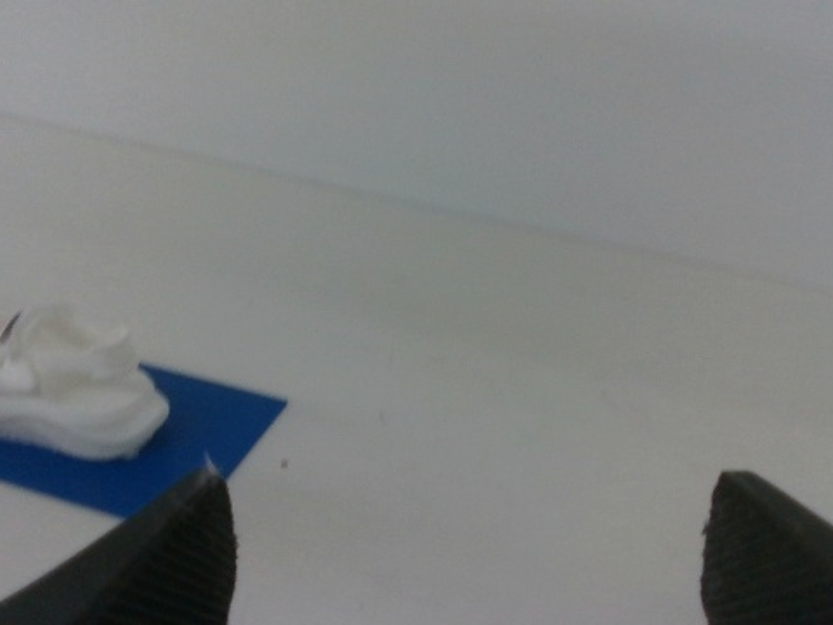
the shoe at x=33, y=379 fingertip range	28.6 centimeters
